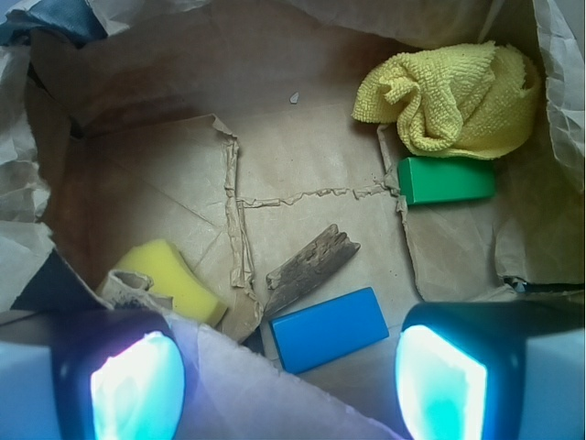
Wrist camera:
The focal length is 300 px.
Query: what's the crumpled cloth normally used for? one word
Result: Cleaning
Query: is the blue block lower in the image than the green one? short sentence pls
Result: Yes, the blue block is lower in the image than the green one.
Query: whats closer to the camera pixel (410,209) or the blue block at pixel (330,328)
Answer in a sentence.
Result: Between the blue block at pixel (330,328) and pixel (410,209), the nearer to the camera turns out to be the blue block at pixel (330,328).
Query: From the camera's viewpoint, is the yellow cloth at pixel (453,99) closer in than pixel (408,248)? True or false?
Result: true
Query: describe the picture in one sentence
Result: Looking down into a brown paper bag holding a yellow cloth, a green block, a blue block, a yellow sponge-like piece and a piece of wood or bark, with two glowing gripper fingers at the bottom.
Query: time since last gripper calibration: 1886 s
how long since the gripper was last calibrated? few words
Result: 1886 s
